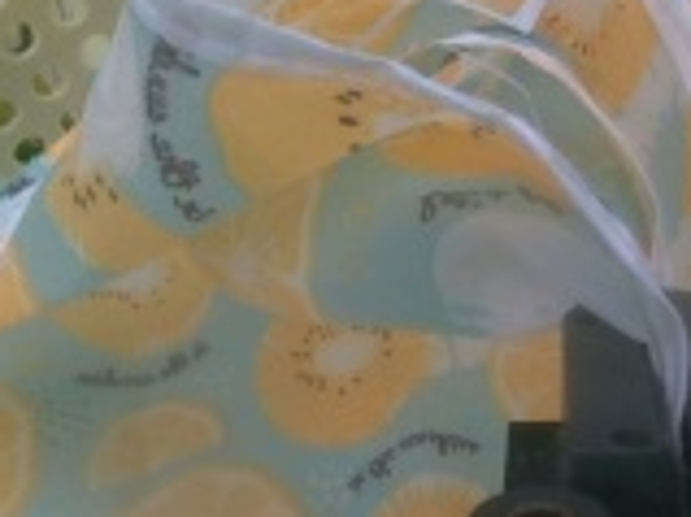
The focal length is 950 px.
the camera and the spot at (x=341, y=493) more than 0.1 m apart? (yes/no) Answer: yes
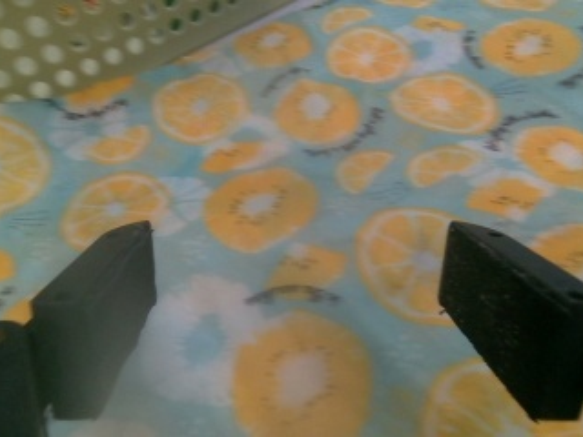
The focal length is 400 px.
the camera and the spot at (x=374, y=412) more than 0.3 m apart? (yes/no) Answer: no
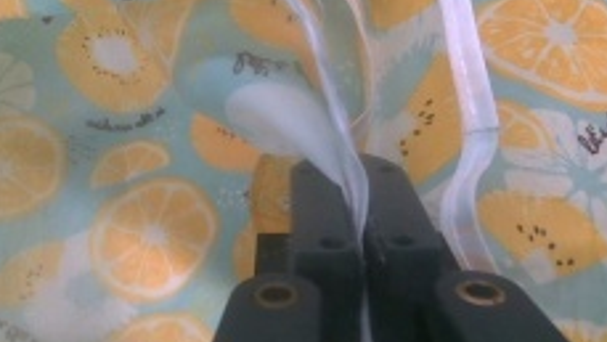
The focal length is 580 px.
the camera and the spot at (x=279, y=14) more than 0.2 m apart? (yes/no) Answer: no
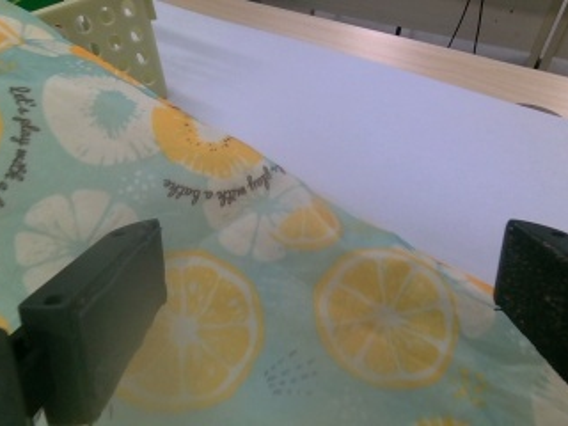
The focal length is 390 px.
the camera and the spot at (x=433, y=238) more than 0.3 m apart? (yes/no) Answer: no
